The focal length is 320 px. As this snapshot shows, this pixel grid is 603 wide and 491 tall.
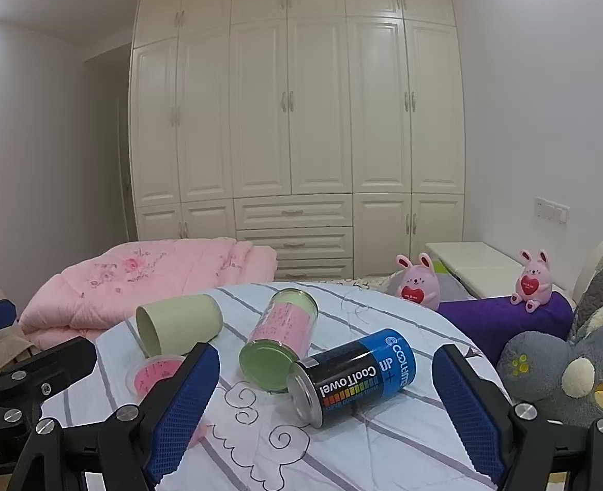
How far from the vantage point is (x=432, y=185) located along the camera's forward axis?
6.566 ft

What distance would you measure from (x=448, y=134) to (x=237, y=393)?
211.6 cm

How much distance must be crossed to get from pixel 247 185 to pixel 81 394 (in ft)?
6.172

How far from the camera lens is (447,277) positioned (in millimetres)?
1315

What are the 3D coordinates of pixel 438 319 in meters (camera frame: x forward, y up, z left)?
(0.429, -0.108, -0.200)

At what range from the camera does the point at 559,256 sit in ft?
3.253

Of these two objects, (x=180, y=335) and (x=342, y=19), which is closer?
(x=180, y=335)

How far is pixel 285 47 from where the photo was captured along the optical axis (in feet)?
5.977

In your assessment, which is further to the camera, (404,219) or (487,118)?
(404,219)

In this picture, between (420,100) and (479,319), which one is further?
(420,100)

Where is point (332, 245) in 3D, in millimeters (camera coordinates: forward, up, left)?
(2140, -2, -209)

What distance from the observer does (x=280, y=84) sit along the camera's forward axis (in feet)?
6.209

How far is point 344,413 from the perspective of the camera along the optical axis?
0.807 feet

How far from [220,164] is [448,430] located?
2063mm

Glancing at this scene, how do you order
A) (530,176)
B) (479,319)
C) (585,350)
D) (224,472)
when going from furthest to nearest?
(530,176)
(479,319)
(585,350)
(224,472)

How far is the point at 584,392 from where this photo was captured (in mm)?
402

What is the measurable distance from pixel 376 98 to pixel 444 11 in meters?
0.923

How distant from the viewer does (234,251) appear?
5.077ft

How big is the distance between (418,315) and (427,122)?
184.5cm

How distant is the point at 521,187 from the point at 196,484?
166.6cm

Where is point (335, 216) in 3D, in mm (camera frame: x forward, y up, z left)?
(2092, 190, -222)

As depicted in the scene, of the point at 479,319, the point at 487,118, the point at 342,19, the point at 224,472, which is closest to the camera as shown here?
the point at 224,472

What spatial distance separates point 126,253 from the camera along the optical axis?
142.8cm
